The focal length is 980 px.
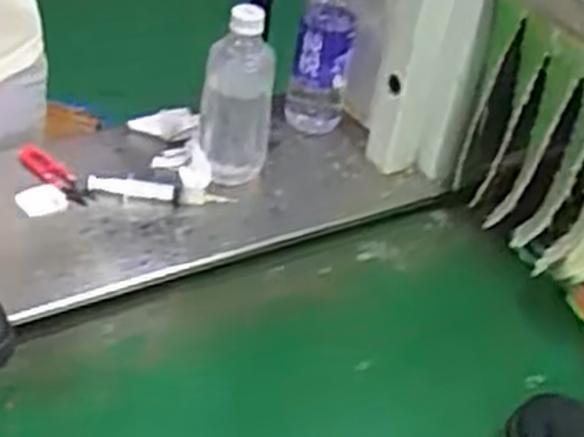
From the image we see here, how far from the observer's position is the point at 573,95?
864 mm

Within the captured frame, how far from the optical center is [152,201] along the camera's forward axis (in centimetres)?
92.7

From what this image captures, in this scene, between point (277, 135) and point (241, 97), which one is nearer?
point (241, 97)

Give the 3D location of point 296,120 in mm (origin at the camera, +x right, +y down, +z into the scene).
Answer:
(5, -108, 1085)

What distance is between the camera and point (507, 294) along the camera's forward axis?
0.939m

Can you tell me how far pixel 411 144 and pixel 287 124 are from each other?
0.488ft

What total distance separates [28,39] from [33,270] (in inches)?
10.19

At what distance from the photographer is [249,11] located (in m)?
0.871

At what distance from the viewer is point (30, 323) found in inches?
32.41

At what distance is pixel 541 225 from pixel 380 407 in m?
0.262

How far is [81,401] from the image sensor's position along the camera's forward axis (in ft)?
2.540

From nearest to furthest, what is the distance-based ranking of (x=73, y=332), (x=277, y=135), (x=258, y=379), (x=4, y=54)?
(x=258, y=379)
(x=73, y=332)
(x=4, y=54)
(x=277, y=135)

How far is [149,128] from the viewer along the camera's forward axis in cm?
100.3

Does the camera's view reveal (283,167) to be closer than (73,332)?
No

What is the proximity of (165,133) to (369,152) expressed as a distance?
0.707ft

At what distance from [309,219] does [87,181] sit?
0.721 feet

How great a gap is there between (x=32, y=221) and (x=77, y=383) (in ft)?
0.610

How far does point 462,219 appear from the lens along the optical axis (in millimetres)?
1005

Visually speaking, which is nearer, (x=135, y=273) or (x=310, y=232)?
(x=135, y=273)

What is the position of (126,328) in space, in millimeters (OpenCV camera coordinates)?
(-148, 98, 869)

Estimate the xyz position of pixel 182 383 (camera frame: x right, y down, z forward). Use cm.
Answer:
(-8.7, 13.2, 77.6)

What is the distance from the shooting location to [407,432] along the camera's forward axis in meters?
0.766

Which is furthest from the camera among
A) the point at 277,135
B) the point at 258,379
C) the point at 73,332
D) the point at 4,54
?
the point at 277,135
